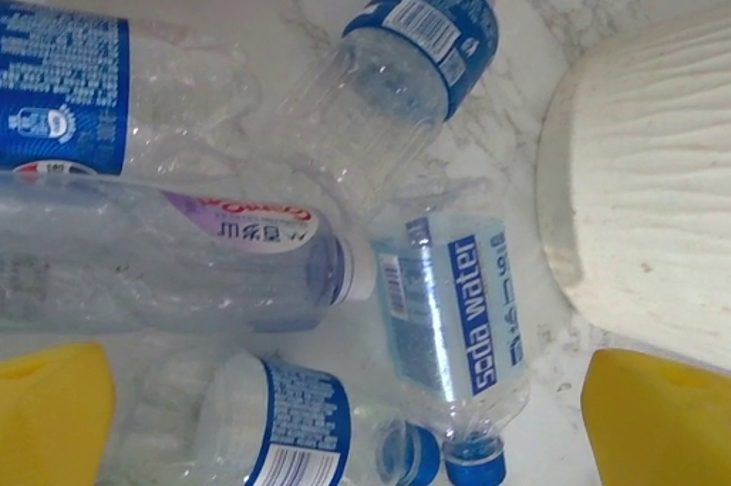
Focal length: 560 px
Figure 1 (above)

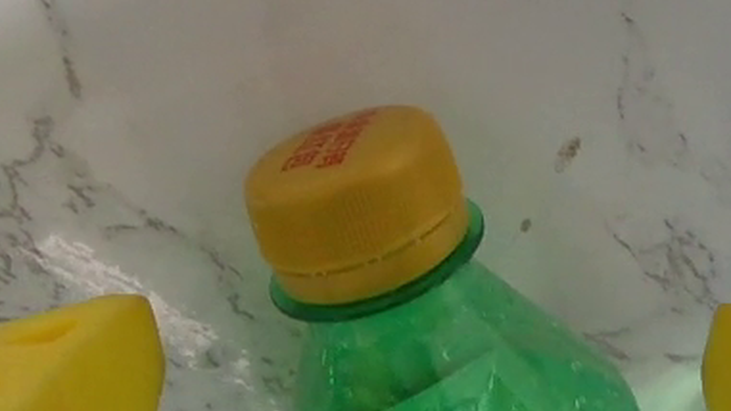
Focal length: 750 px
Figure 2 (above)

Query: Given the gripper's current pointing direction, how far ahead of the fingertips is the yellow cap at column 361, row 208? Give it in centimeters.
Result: Looking down the gripper's axis, the fingertips are behind the yellow cap at column 361, row 208 by 0.8 cm.
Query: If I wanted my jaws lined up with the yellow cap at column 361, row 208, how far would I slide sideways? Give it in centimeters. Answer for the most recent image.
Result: Compared with the fingertips, the yellow cap at column 361, row 208 sits off to the side by 0.9 cm left.
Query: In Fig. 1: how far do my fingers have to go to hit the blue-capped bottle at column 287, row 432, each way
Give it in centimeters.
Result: For the jaws to reach the blue-capped bottle at column 287, row 432, they need to travel 2.3 cm left, 10.7 cm down and 7.1 cm forward.
